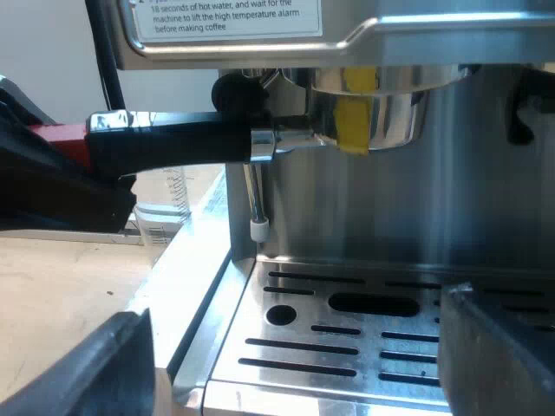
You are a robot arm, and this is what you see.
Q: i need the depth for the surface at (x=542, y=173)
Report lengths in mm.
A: 311 millimetres.
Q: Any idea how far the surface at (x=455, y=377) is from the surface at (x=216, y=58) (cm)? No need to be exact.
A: 14 centimetres.
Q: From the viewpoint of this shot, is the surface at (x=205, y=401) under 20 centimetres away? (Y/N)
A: N.
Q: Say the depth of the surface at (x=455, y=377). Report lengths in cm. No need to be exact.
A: 11 centimetres.
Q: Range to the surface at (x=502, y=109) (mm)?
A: 296 millimetres.
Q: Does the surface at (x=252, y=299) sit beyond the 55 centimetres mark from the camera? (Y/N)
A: N.
